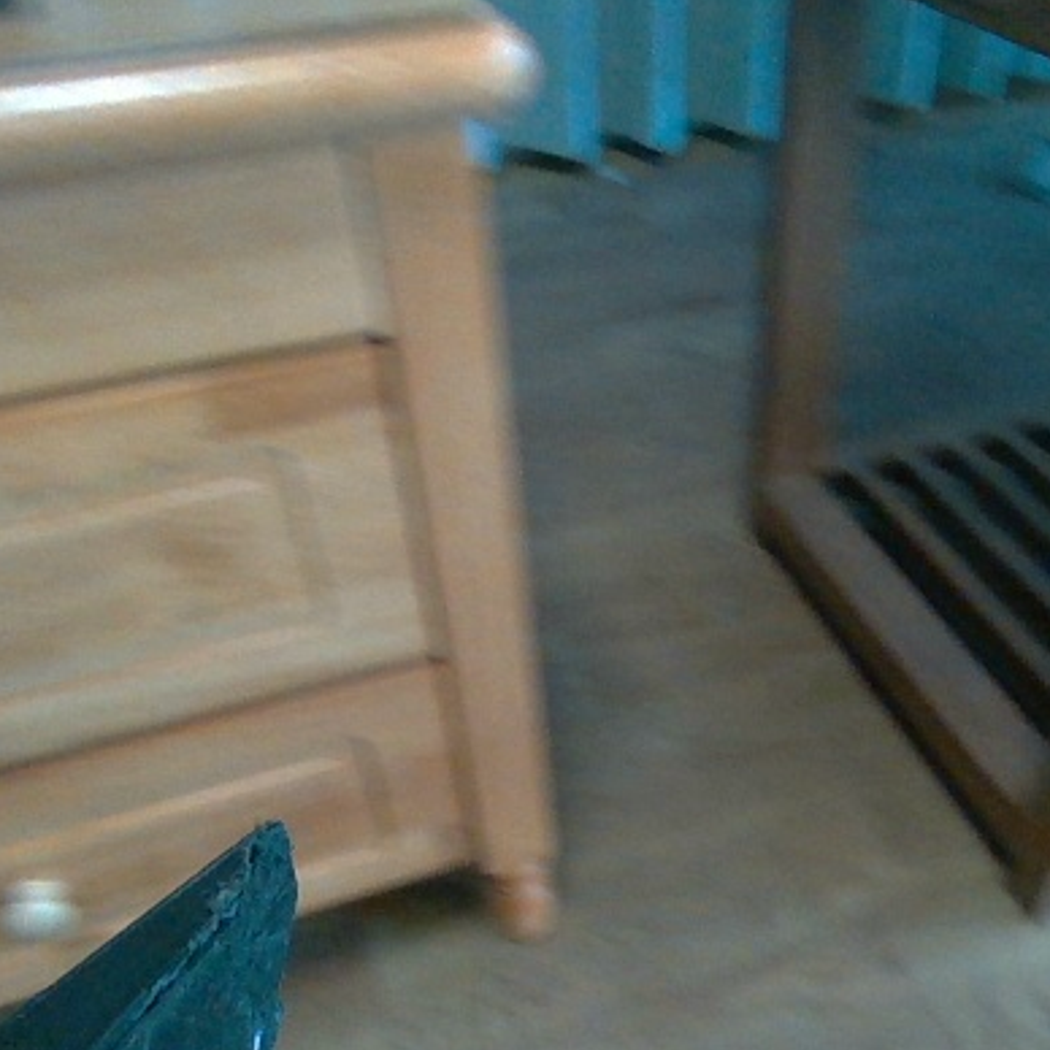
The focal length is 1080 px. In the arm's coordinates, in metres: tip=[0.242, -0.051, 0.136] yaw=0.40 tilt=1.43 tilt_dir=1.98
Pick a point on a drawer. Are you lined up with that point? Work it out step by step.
Drawer: pixel (23, 583)
Going straight down, the gripper lands: below the picture
Error right in the picture ≈ -0.216 m
Error up in the picture ≈ 0.221 m
Picture right, in the arm's axes = (cos(yaw), sin(yaw)) = (cos(0.40), sin(0.40)) = (0.921, 0.389)
Picture up, in the arm's axes = (-sin(yaw), cos(yaw)) = (-0.389, 0.921)
Move = error right · picture right + error up · picture up = -0.216 · (0.921, 0.389) + 0.221 · (-0.389, 0.921) = (-0.285, 0.120) m
Goal = tip + move = (0.242, -0.051) + (-0.285, 0.120) = (-0.043, 0.069) m
Length of the move = √((-0.285)² + 0.120²) = 0.309 m
Lined up (within 0.02 m)? 0.309 ≥ 0.02, so no
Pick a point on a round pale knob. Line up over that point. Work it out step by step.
Round pale knob: pixel (36, 913)
Going straight down, the gripper lands: below the picture
Error right in the picture ≈ -0.263 m
Error up in the picture ≈ 0.201 m
Picture right, in the arm's axes = (cos(yaw), sin(yaw)) = (cos(0.40), sin(0.40)) = (0.921, 0.389)
Picture up, in the arm's axes = (-sin(yaw), cos(yaw)) = (-0.389, 0.921)
Move = error right · picture right + error up · picture up = -0.263 · (0.921, 0.389) + 0.201 · (-0.389, 0.921) = (-0.320, 0.083) m
Goal = tip + move = (0.242, -0.051) + (-0.320, 0.083) = (-0.078, 0.032) m
Length of the move = √((-0.320)² + 0.083²) = 0.331 m
Lined up already (within 0.02 m)? 0.331 ≥ 0.02, so no
